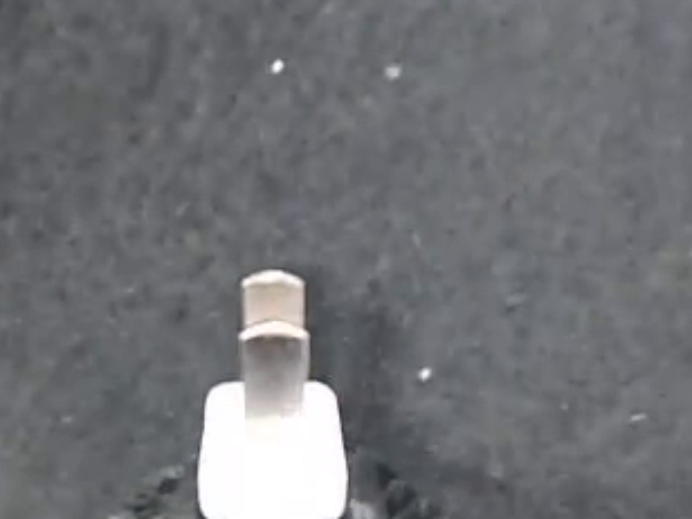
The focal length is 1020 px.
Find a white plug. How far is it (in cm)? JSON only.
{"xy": [275, 457], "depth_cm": 10.7}
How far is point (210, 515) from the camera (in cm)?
11.2
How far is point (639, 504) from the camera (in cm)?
12.3
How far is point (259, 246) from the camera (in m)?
0.11
